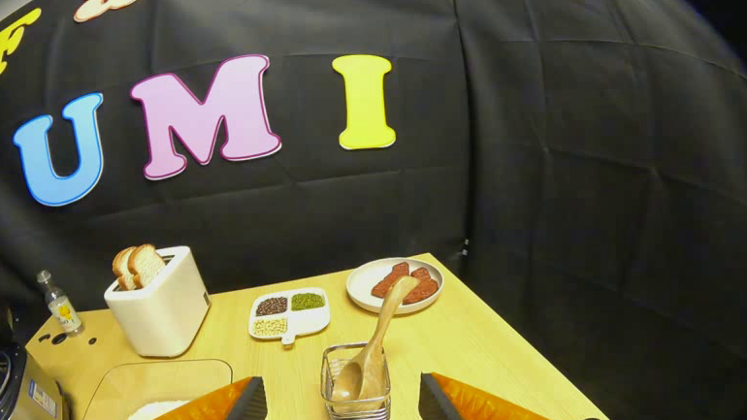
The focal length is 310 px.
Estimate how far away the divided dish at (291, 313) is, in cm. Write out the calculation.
True size: about 16.0 cm
Opposite edges: (248, 323), (330, 312)
Size in the image = sqrt((330 - 248)^2 + (323 - 312)^2) = 83 px
Depth = focal length * true size / size in the image = 310 * 16.0 / 83 = 59.8 cm
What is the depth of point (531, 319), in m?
0.812
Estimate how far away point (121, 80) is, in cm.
52.7
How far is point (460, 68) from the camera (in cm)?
78.2
